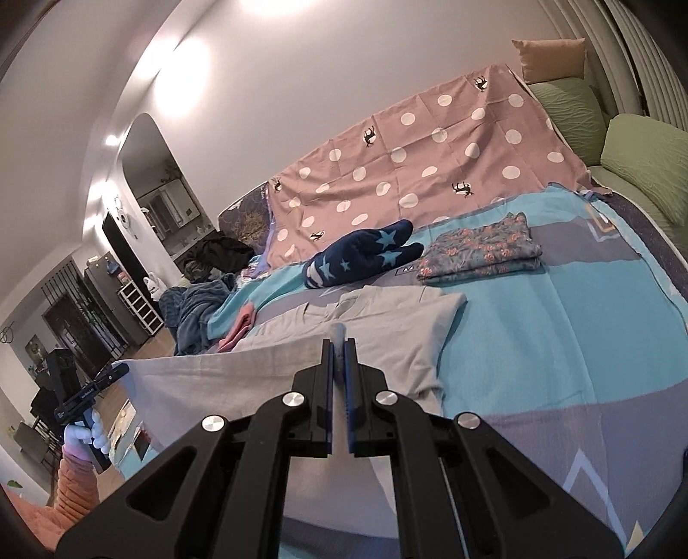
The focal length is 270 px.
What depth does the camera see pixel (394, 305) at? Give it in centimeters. 42.5 cm.
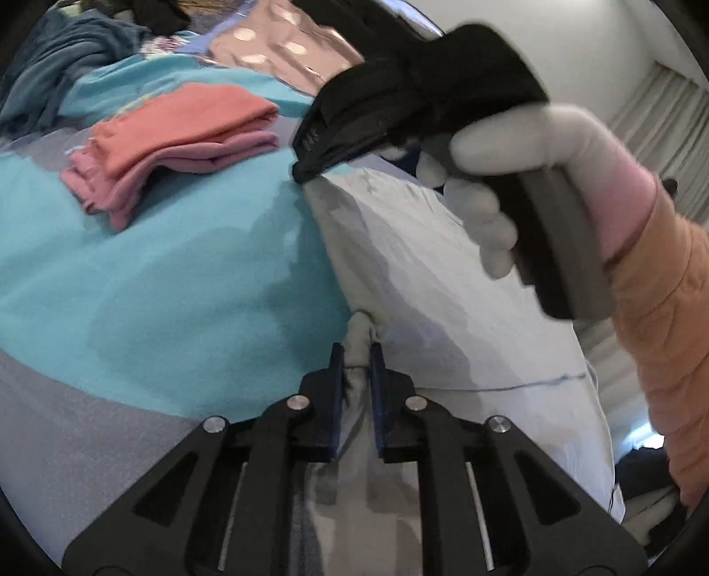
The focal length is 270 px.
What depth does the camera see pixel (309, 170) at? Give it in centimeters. 17.5 cm.
